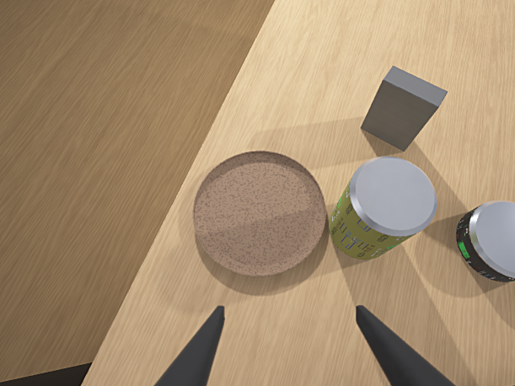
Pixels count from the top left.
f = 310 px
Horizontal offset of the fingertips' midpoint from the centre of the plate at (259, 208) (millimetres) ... 121
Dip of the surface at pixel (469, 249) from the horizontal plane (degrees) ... 89
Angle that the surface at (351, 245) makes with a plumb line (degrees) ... 0
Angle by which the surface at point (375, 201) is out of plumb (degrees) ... 90
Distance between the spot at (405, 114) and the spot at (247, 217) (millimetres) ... 215
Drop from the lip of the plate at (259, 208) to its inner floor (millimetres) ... 8
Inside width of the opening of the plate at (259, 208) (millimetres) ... 152
